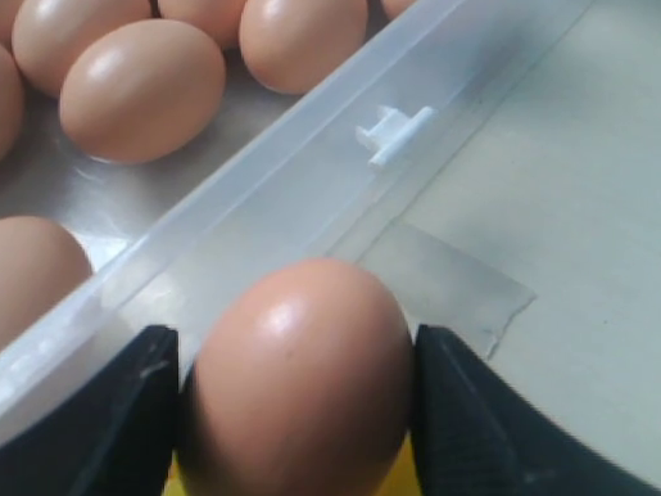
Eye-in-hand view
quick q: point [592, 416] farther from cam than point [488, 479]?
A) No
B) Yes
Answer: B) Yes
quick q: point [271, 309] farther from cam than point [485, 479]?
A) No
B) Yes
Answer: B) Yes
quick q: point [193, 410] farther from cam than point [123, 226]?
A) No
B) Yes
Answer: A) No
